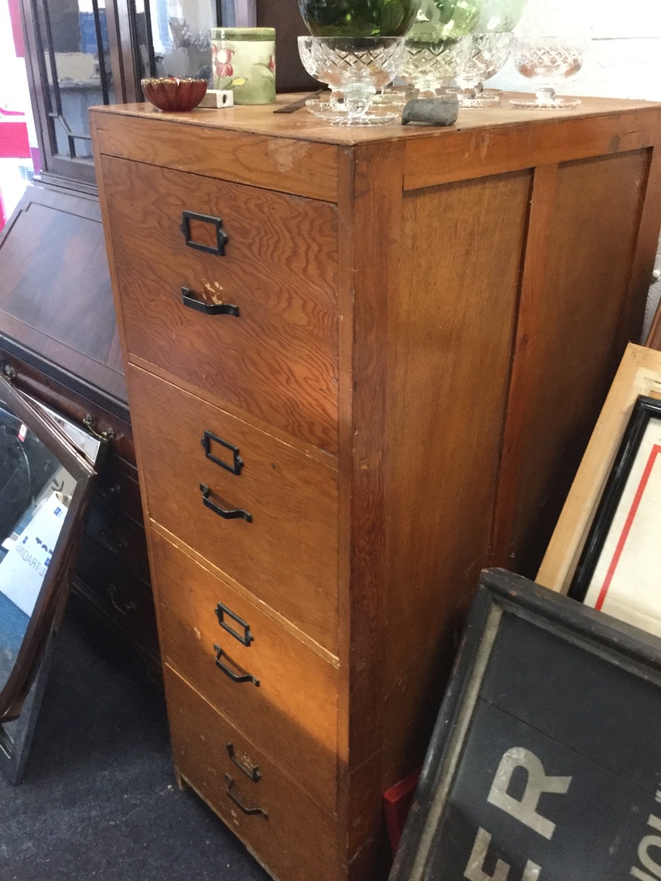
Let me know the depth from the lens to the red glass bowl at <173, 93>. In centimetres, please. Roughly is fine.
185 cm
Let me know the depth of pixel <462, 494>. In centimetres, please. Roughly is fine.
201 cm
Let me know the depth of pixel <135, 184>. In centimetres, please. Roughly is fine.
193 cm
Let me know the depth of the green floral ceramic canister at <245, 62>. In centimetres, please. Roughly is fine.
193 cm
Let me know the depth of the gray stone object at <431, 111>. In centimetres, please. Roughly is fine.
165 cm
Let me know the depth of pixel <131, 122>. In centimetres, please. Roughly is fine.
188 cm
